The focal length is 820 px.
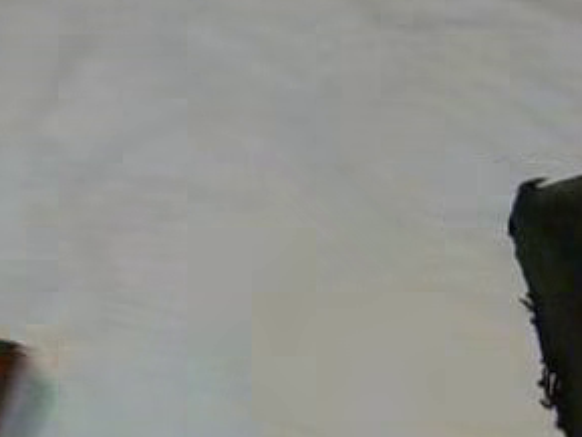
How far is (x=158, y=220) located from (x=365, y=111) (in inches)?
4.37

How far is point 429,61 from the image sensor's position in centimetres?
40.5

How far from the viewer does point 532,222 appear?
10.5 centimetres

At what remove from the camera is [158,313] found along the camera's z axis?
0.305 m

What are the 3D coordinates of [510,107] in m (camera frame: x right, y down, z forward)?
(0.096, -0.050, 0.373)

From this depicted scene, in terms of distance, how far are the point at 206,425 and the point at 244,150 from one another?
0.139 meters

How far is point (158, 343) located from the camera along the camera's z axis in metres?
0.295

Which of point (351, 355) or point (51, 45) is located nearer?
point (351, 355)

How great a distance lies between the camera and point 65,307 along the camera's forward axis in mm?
310

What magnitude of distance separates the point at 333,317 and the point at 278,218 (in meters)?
0.055

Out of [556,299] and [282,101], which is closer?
[556,299]

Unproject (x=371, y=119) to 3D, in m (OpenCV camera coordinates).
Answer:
(0.036, -0.045, 0.376)

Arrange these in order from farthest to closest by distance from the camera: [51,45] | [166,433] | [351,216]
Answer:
[51,45], [351,216], [166,433]

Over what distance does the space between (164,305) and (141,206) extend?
57 mm

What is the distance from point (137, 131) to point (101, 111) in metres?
0.030

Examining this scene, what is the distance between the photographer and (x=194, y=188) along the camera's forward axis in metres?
0.354

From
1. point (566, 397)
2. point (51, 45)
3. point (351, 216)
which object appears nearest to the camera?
point (566, 397)

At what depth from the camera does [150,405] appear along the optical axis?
27.7 cm

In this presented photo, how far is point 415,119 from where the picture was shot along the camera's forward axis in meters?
0.373

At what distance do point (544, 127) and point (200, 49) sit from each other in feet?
0.595

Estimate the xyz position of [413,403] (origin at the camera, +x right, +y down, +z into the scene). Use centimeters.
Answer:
(3.7, 5.7, 27.0)

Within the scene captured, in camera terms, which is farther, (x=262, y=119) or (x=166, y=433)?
(x=262, y=119)

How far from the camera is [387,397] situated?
10.76 inches
